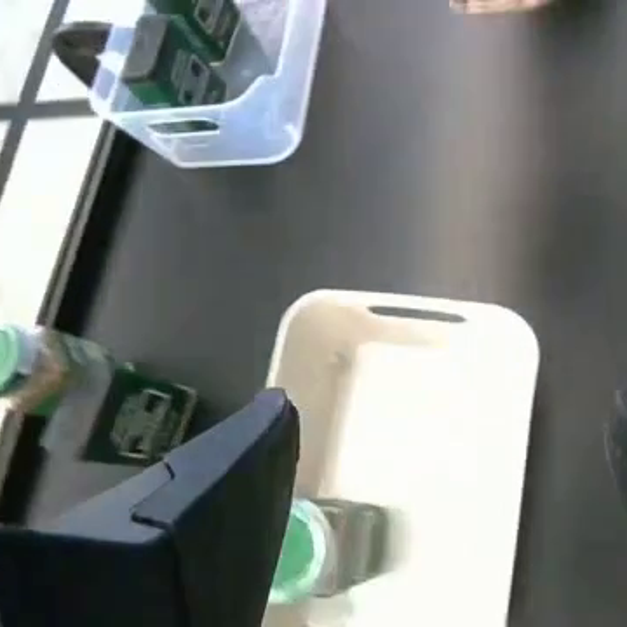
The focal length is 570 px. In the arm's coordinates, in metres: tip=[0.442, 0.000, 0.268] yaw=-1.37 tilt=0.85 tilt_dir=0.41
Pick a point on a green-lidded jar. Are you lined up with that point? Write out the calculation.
Green-lidded jar: at (309, 544)
Going straight down, the gripper lands at: (514, 532)
Error right in the image ≈ -0.085 m
Error up in the image ≈ -0.008 m
Image right, in the arm's axes = (cos(yaw), sin(yaw)) = (cos(-1.37), sin(-1.37)) = (0.199, -0.980)
Image up, in the arm's axes = (-sin(yaw), cos(yaw)) = (0.980, 0.199)
Move = error right * image right + error up * image up = -0.085 * (0.199, -0.980) + (-0.008) * (0.980, 0.199) = (-0.025, 0.082) m
Target = tip + move = (0.442, 0.000) + (-0.025, 0.082) = (0.417, 0.082) m
Distance to move = sqrt((-0.025)^2 + 0.082^2) = 0.086 m
Lined up (within 0.02 m)? 0.086 >= 0.02, so no
